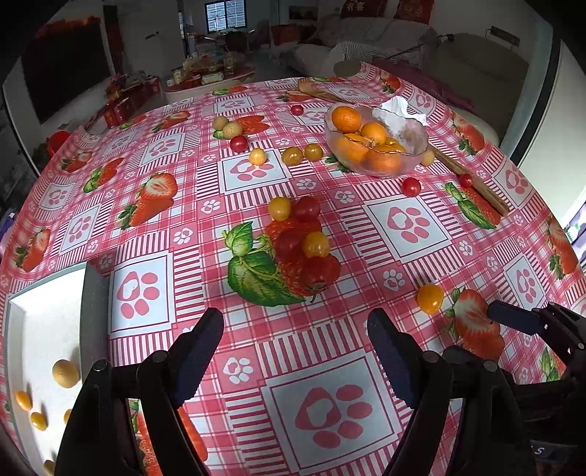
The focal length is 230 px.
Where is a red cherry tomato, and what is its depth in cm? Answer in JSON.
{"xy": [306, 209], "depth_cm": 18.2}
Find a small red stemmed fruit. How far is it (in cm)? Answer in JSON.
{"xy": [238, 144], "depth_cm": 24.6}
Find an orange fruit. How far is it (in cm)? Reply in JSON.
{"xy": [347, 119], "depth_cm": 21.9}
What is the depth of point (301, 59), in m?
1.632
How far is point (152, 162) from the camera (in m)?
0.259
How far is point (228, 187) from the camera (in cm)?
22.1
